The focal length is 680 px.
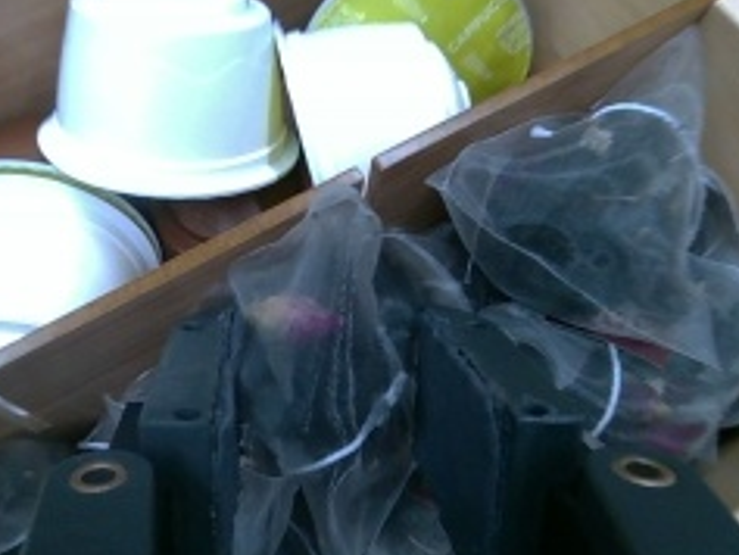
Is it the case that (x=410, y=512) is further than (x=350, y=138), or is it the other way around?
(x=350, y=138)

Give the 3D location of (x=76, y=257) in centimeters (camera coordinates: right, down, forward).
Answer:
(-5.4, -0.4, 11.8)

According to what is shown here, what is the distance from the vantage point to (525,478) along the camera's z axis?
0.240 feet

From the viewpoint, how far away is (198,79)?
117 mm

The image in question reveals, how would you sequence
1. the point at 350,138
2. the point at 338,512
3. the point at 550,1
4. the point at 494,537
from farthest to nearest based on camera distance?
1. the point at 550,1
2. the point at 350,138
3. the point at 338,512
4. the point at 494,537

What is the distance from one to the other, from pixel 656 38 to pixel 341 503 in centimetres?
9.3

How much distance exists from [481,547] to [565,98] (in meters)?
0.07

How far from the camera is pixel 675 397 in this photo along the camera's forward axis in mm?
118

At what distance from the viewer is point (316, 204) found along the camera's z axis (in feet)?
0.30

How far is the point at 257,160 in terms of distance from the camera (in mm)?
126

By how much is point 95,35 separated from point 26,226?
0.04 metres

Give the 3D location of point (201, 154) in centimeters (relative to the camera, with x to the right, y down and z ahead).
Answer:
(-3.0, -2.2, 12.0)

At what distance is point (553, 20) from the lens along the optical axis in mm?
155

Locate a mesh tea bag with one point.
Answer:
(313,360)

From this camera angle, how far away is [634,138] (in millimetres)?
113

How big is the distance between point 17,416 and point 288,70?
7.8cm

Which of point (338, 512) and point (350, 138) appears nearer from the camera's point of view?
point (338, 512)

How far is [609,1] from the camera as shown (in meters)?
0.14
